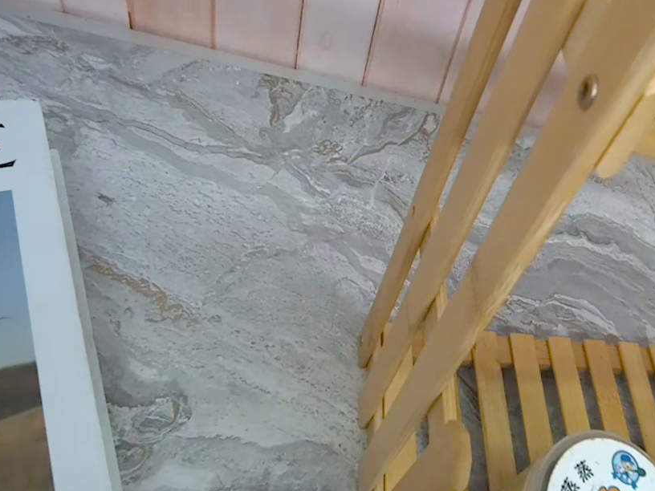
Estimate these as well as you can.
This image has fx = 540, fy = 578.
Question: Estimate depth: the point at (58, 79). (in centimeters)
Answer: ~46.5 cm.

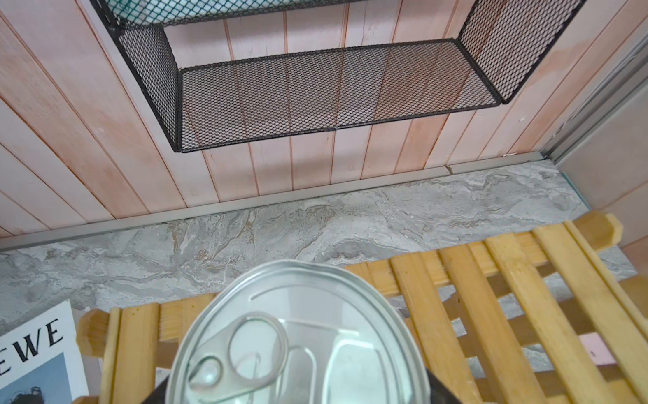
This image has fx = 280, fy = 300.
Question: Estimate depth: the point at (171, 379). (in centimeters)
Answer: ~6.8 cm.

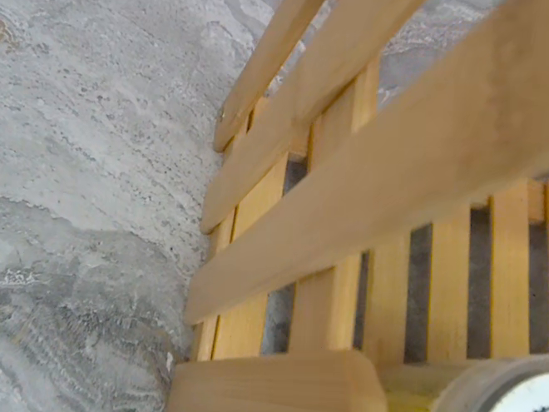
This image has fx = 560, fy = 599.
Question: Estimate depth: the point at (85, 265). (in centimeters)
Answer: ~23.4 cm.

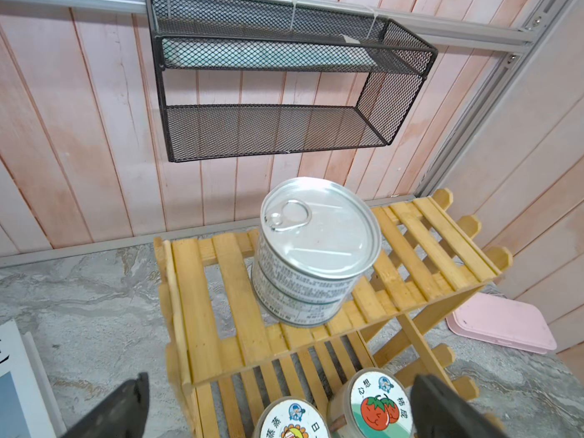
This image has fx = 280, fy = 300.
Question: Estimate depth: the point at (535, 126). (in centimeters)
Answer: ~59.8 cm.

